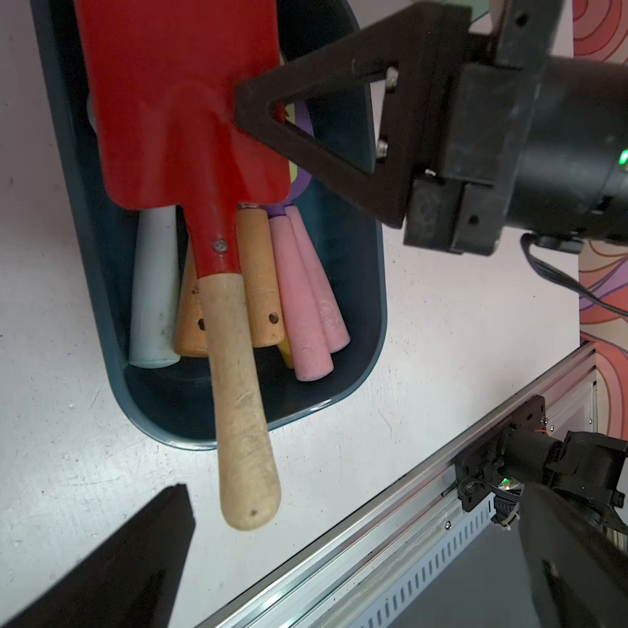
Query: For a robot that picked up the dark teal storage box at column 146, row 397, which way would it carry it to reach the wooden handle at column 247, row 472, left or right in the frame?
Result: right
Query: Would a straight-line move of 39 centimeters from the gripper's fingertips be too short to reach the red shovel?
Result: nope
Query: To line up with the pink handle at column 303, row 325, should the gripper sidestep left or right?
Result: left
